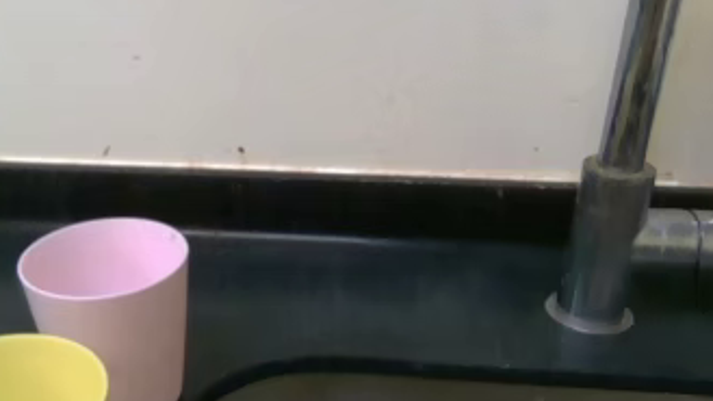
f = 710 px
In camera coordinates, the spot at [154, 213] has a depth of 50.1 cm.
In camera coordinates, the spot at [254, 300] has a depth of 42.9 cm.
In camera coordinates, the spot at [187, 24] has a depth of 46.4 cm.
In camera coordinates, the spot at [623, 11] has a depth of 45.5 cm.
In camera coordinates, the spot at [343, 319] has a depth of 41.2 cm.
